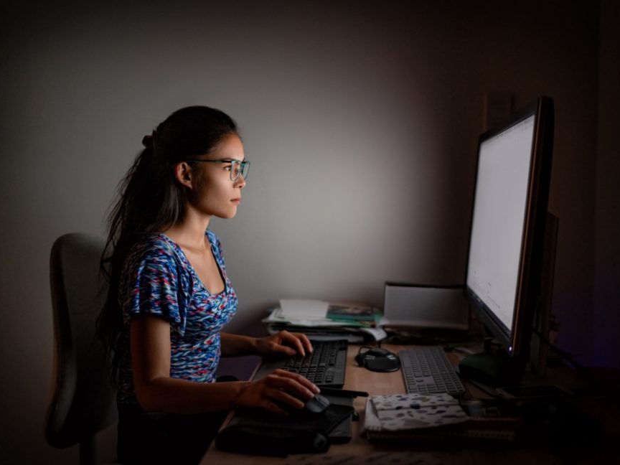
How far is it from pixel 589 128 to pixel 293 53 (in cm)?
103

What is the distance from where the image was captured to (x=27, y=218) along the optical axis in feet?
6.52

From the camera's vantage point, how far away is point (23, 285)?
200cm

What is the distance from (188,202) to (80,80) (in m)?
0.92

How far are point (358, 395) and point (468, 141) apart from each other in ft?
3.49

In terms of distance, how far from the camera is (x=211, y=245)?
5.05ft

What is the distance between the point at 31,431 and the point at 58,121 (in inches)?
44.9

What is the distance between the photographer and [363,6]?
186 centimetres

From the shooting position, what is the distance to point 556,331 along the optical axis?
1363 millimetres

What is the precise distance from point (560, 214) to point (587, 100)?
0.38m

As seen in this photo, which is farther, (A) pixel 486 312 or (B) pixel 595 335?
(B) pixel 595 335

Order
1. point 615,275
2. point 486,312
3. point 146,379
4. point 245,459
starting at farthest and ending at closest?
1. point 615,275
2. point 486,312
3. point 146,379
4. point 245,459

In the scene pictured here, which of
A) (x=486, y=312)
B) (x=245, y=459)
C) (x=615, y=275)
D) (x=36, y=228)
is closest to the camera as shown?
(x=245, y=459)

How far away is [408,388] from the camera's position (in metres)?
1.15

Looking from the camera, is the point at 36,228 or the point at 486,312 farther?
the point at 36,228

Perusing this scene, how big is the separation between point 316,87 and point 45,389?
1.48 meters

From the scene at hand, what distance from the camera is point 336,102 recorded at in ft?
6.23

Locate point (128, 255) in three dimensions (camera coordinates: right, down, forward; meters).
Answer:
(-0.40, 0.05, 1.21)

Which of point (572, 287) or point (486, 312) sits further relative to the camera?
point (572, 287)

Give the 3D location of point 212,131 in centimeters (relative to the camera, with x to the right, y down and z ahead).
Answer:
(-23, -24, 133)

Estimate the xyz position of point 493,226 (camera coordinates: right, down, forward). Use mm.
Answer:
(429, -14, 1260)

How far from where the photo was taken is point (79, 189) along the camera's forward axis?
6.47 feet

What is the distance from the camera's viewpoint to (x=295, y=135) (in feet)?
6.29
